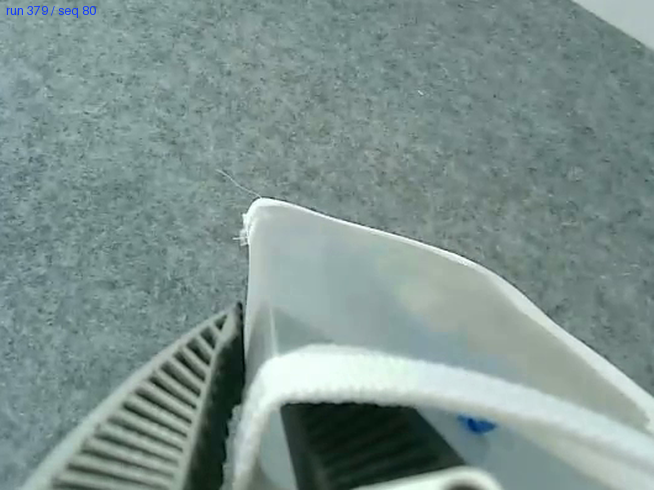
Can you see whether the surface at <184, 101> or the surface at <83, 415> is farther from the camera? surface at <184, 101>
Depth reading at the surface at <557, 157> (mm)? 329
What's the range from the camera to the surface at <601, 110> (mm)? 347
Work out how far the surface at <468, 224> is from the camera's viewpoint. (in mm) 306
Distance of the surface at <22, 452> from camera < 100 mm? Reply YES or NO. NO.
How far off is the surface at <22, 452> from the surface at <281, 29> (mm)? 271
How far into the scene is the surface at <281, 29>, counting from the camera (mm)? 349
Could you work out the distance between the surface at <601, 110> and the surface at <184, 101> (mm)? 249
